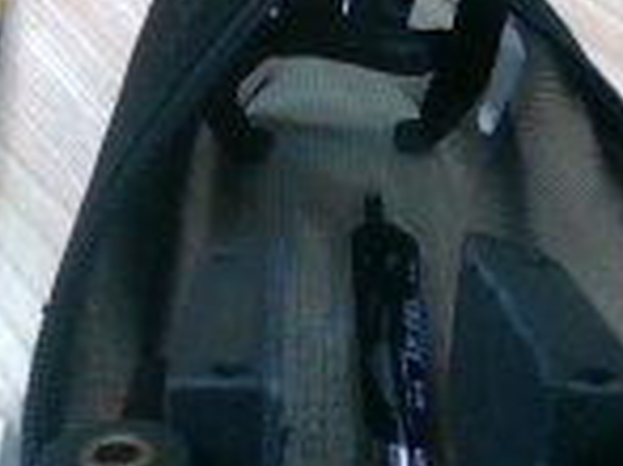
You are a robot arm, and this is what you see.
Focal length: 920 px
Which lies at a shorter distance from the camera: the point at 510,455 or the point at 370,48?
=> the point at 510,455
The black pen at pixel 392,463: how much farther than the point at 243,27? Answer in centimetres.
=> 3.6 centimetres
How far from the black pen at pixel 392,463 is the point at 489,307? Answer in centimetres.
=> 8.9 centimetres
Okay, the point at 336,290 versus the point at 235,459: which one's closer to the camera?
=> the point at 235,459
What is the distance between the camera and the point at 489,307? Answer in centimetres.
=> 9.3 centimetres
Along the viewing direction, how far away is the point at 252,370? Answer in centimetres.
=> 7.6 centimetres
